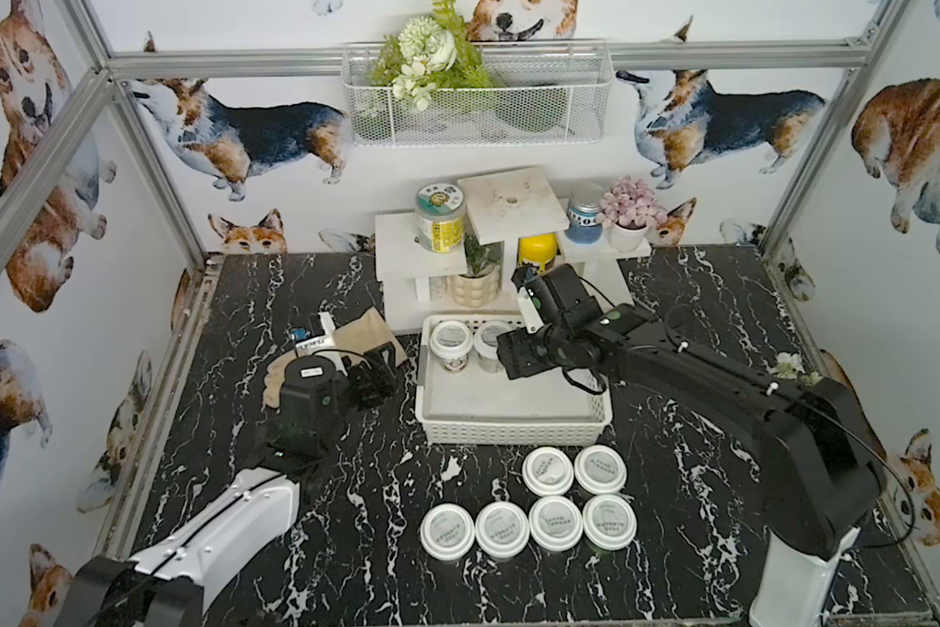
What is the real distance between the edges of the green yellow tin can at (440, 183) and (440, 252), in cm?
11.4
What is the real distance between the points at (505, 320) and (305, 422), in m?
0.466
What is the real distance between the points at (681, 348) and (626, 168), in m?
0.626
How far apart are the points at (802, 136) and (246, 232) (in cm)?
107.7
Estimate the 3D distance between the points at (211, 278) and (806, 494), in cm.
110.8
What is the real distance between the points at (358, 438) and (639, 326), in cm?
52.1
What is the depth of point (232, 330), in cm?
112.3
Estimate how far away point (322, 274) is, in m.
1.216
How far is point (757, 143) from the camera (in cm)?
109.9
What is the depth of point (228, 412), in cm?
101.0
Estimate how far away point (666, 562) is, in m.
0.850
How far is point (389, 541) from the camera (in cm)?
87.0
